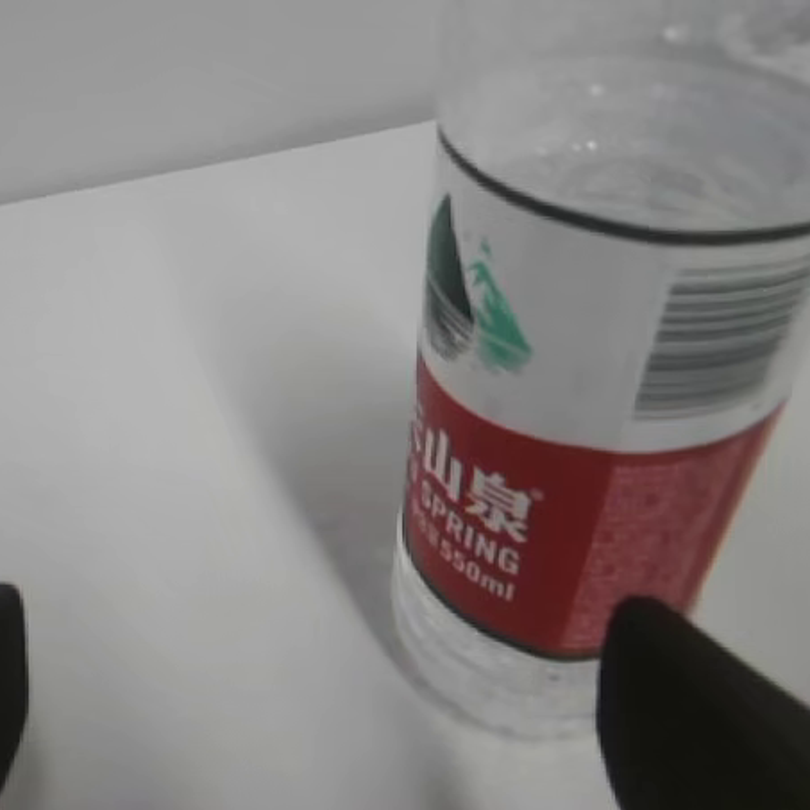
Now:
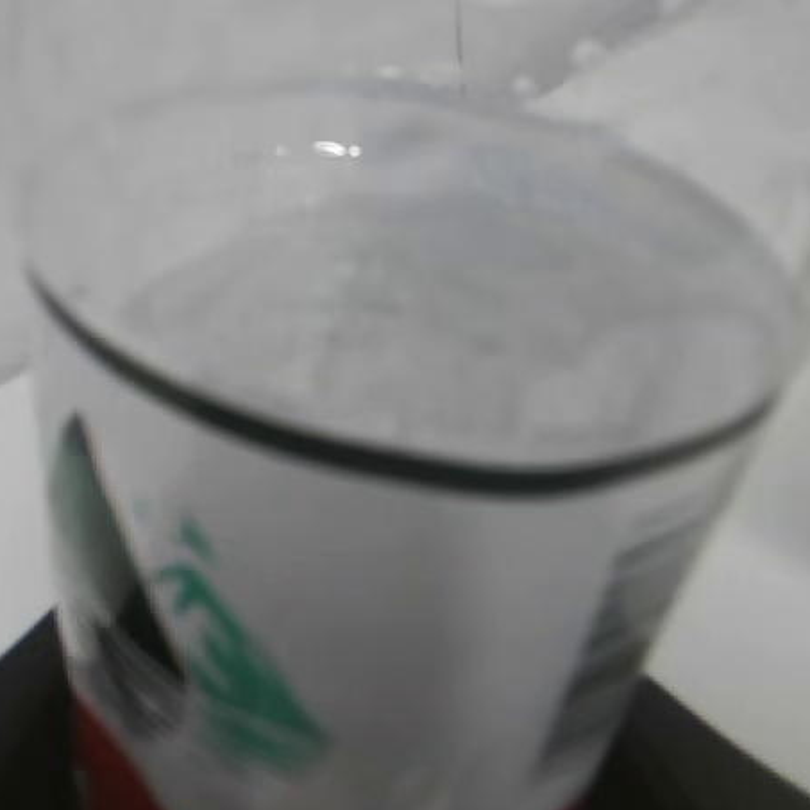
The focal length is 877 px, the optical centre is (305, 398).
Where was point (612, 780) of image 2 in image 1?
on the gripper
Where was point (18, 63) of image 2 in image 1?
out of view
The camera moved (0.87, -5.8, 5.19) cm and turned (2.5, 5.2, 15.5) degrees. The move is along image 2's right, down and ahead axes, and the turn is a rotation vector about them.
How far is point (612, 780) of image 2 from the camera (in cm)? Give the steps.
Match in image 1: it moves with the camera, so can't triangulate
Estimated depth ≈ 8.5 cm
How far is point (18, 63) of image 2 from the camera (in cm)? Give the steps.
Match in image 1: out of view, so can't triangulate
Estimated depth ≈ 30.3 cm
